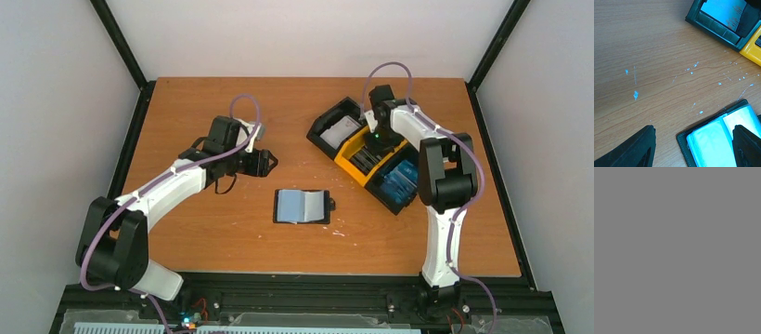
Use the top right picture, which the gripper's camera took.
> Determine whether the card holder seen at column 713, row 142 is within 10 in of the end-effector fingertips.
yes
